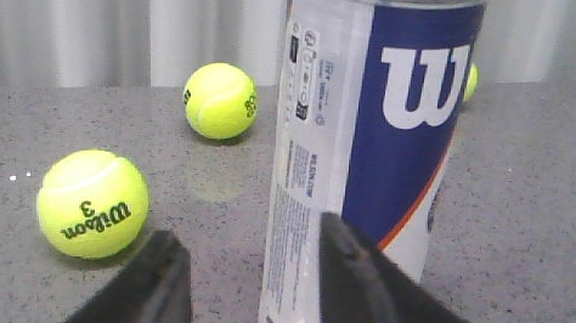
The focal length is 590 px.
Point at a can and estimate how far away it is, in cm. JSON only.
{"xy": [384, 20], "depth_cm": 19.7}
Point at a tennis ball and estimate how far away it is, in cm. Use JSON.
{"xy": [92, 198], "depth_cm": 35.2}
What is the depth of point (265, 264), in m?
0.285
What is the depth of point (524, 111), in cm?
64.1
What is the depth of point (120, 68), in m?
0.659
